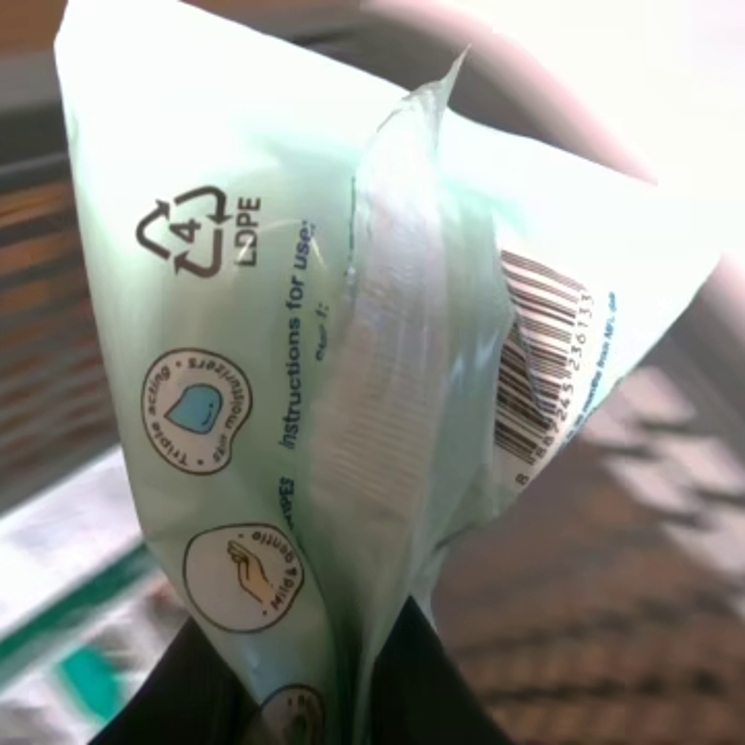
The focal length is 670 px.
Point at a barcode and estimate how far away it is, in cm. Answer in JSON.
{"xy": [545, 342], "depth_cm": 9.5}
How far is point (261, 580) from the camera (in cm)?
7.2
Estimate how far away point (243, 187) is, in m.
0.082
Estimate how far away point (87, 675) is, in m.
0.319
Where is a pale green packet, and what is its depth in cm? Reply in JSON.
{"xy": [350, 396], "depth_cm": 8.1}
